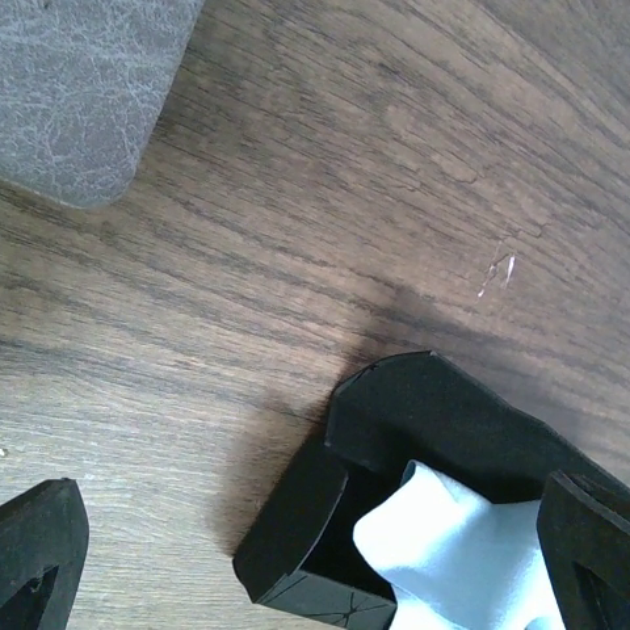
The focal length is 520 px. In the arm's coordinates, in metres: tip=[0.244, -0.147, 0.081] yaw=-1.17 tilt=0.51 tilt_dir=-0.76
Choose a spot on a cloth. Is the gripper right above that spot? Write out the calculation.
Cloth: at (460, 558)
Spot straight below the gripper: (200, 381)
Error right in the picture ≈ 0.085 m
Error up in the picture ≈ -0.076 m
Picture right, in the arm's axes = (cos(yaw), sin(yaw)) = (cos(-1.17), sin(-1.17)) = (0.390, -0.921)
Picture up, in the arm's axes = (-sin(yaw), cos(yaw)) = (0.921, 0.390)
Move = error right * picture right + error up * picture up = 0.085 * (0.390, -0.921) + (-0.076) * (0.921, 0.390) = (-0.037, -0.108) m
Target = tip + move = (0.244, -0.147) + (-0.037, -0.108) = (0.207, -0.255) m
Length of the move = sqrt((-0.037)^2 + (-0.108)^2) = 0.114 m
Lined up (within 0.02 m)? 0.114 >= 0.02, so no
